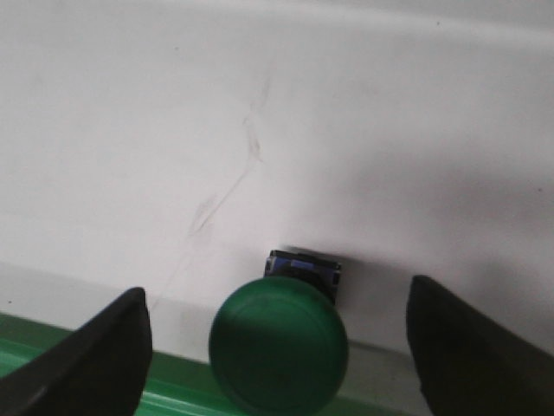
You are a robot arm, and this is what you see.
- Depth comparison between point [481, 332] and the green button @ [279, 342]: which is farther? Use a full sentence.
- Of the pair point [481, 332] and the green button @ [279, 342], the one farther out is the green button @ [279, 342].
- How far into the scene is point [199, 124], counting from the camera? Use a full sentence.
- Measured from the camera, point [199, 124] is 20.1 centimetres away.
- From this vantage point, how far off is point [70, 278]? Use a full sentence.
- The scene depth at point [70, 278] is 20.6 centimetres.
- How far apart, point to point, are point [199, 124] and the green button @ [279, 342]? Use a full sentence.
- The green button @ [279, 342] lies at a distance from point [199, 124] of about 11.9 centimetres.
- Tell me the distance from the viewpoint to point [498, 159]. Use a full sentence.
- Point [498, 159] sits 18.2 centimetres from the camera.
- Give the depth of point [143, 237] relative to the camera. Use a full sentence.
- In this image, the depth of point [143, 237] is roughly 20.3 centimetres.
